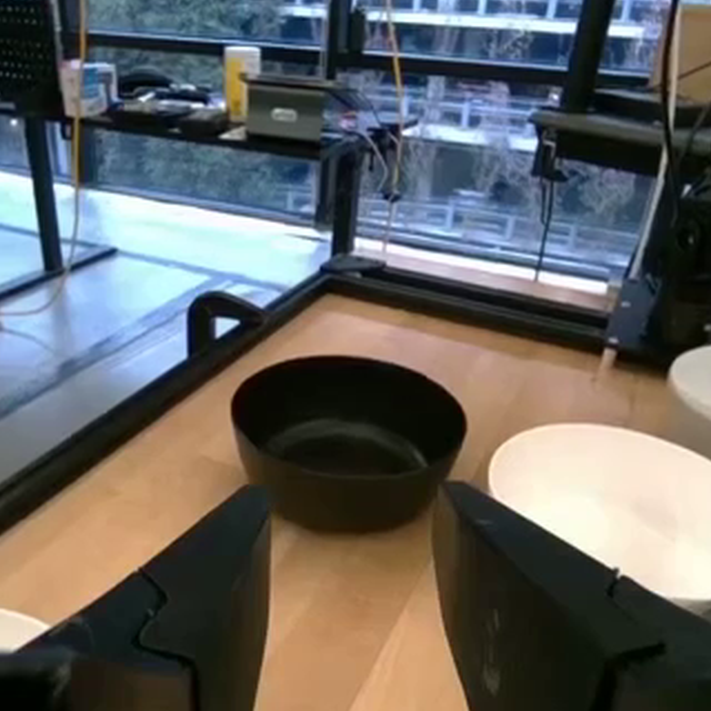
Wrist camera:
### If you had to point to where the white bowl at pixel [612, 487] isn't, would you point left or right of centre?
a) left
b) right
a

### If this photo were cropped to just its left half, would most of the white bowl at pixel [612, 487] survive the crop?
a) no
b) yes
a

